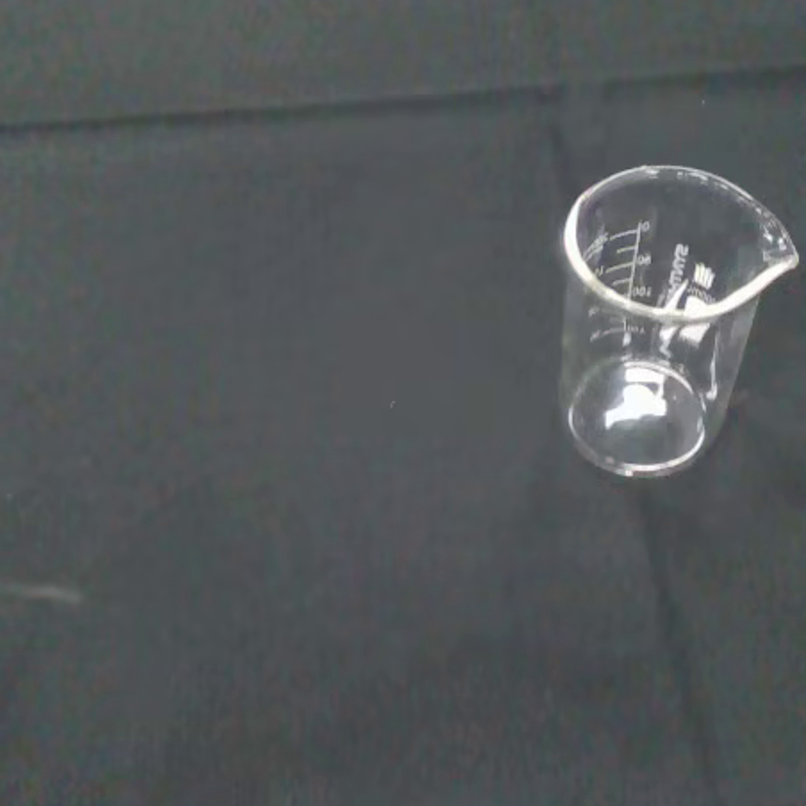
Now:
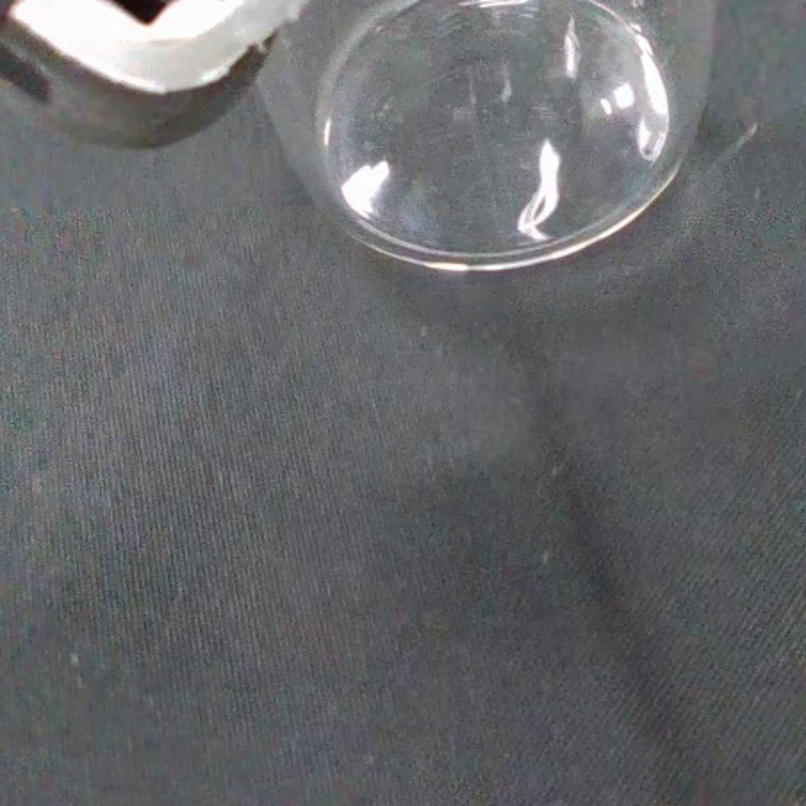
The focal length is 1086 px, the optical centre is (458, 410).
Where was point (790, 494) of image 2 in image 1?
[743, 538]
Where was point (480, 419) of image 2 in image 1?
[627, 493]
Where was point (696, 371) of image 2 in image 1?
[715, 486]
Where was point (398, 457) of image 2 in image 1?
[594, 502]
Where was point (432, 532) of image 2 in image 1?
[604, 532]
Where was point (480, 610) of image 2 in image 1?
[619, 562]
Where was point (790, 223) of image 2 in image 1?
[766, 430]
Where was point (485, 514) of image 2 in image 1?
[625, 528]
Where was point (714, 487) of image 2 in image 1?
[714, 531]
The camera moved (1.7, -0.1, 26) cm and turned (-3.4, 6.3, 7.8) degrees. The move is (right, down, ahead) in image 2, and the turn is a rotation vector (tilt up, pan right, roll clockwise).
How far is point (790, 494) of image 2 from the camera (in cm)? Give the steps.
In image 1: (743, 538)
Lens distortion: small
With the camera's turn undone = (743, 538) rotated by (3.4, -6.3, -7.8) degrees = (628, 440)
Disparity in x = 628 - 790 = -162 px
Pixels from centre = 628 - 458 = 170 px
Depth = (focal length * move right - pixels from centre * move ahead) / disparity = (1086 * 1.7 - 170 * 26) / (-162) = (1846.2 - 4420) / (-162) = -2573.8 / (-162) = 15.9 cm
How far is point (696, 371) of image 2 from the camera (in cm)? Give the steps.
In image 1: (715, 486)
Lens distortion: small
With the camera's turn undone = (715, 486) rotated by (3.4, -6.3, -7.8) degrees = (595, 394)
Disparity in x = 595 - 696 = -101 px
Pixels from centre = 595 - 458 = 137 px
Depth = (focal length * move right - pixels from centre * move ahead) / disparity = (1086 * 1.7 - 137 * 26) / (-101) = (1846.2 - 3562) / (-101) = -1715.8 / (-101) = 17.0 cm
